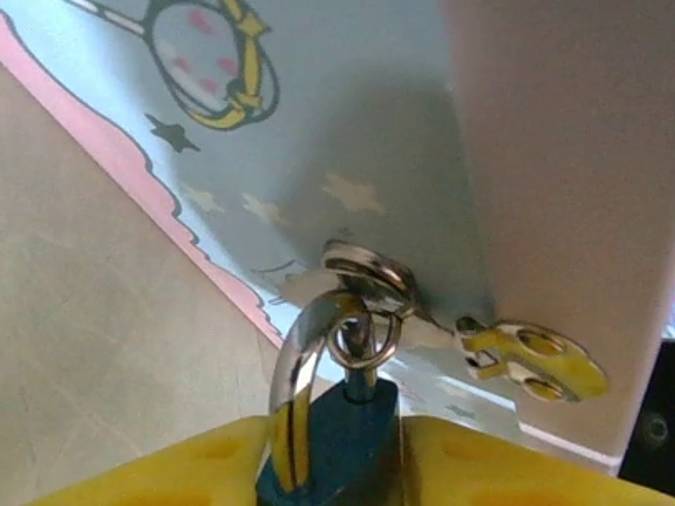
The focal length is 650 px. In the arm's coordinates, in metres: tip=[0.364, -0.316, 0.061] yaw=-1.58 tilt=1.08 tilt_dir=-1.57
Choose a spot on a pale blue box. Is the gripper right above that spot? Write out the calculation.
Pale blue box: at (310, 2)
Where the gripper would land: (130, 366)
Error right in the picture ≈ -0.019 m (measured parallel to the ground, though from here the point appears right of the landing spot)
Error up in the picture ≈ 0.065 m
Picture right, in the arm's axes = (cos(yaw), sin(yaw)) = (cos(-1.58), sin(-1.58)) = (-0.009, -1.000)
Picture up, in the arm's axes = (-sin(yaw), cos(yaw)) = (1.000, -0.009)
Move = error right × picture right + error up × picture up = -0.019 × (-0.009, -1.000) + 0.065 × (1.000, -0.009) = (0.065, 0.018) m
New position = tip + move = (0.364, -0.316) + (0.065, 0.018) = (0.429, -0.298) m
Length of the move = √(0.065² + 0.018²) = 0.067 m
Lined up (within 0.02 m)? 0.067 ≥ 0.02, so no
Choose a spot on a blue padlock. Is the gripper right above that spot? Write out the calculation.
Blue padlock: at (345, 440)
Where the gripper would land: (130, 366)
Error right in the picture ≈ -0.008 m (measured parallel to the ground, though from here the point appears right of the landing spot)
Error up in the picture ≈ 0.013 m (measured parallel to the ground, though from here the point appears below the landing spot)
Picture right, in the arm's axes = (cos(yaw), sin(yaw)) = (cos(-1.58), sin(-1.58)) = (-0.009, -1.000)
Picture up, in the arm's axes = (-sin(yaw), cos(yaw)) = (1.000, -0.009)
Move = error right × picture right + error up × picture up = -0.008 × (-0.009, -1.000) + 0.013 × (1.000, -0.009) = (0.013, 0.008) m
New position = tip + move = (0.364, -0.316) + (0.013, 0.008) = (0.377, -0.308) m
Length of the move = √(0.013² + 0.008²) = 0.015 m
Lined up (within 0.02 m)? 0.015 < 0.02, so yes
